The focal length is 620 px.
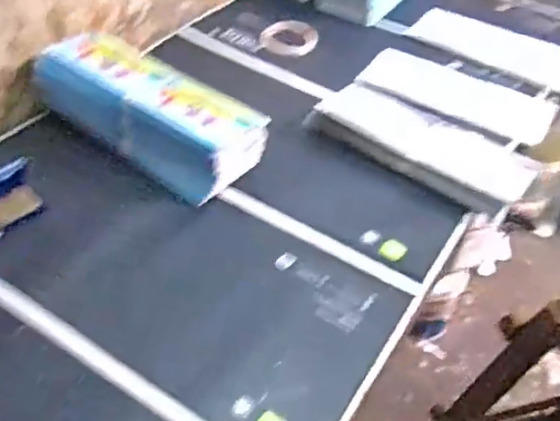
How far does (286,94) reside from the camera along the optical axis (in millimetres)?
987

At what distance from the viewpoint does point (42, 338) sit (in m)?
0.65

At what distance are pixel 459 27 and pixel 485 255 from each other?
0.82 m

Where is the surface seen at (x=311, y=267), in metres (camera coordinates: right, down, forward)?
(0.039, 0.071, 0.767)

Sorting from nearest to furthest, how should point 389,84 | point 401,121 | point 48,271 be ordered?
1. point 48,271
2. point 401,121
3. point 389,84

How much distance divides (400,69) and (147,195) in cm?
52.8

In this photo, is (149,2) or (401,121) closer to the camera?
(401,121)

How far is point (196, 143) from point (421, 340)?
1.07 m

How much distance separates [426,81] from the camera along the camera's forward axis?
1.08 m

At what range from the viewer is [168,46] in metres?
1.12

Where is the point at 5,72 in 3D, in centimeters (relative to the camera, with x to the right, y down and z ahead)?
(-39.7, -19.8, 89.0)

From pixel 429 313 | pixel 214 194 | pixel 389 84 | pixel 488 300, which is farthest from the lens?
pixel 488 300

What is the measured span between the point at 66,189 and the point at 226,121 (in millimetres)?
235

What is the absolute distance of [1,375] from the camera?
633 millimetres

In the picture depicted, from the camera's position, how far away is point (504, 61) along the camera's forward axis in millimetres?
1167

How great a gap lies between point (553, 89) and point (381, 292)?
2.026 feet

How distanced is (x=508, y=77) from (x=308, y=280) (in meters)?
0.62

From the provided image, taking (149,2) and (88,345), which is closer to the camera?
(88,345)

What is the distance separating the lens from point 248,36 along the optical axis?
120.8cm

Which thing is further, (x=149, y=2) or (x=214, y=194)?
(x=149, y=2)

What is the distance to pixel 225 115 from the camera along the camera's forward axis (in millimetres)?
853

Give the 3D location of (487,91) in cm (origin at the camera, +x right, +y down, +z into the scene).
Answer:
(36.0, -20.6, 107.0)

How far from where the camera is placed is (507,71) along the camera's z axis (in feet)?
3.73
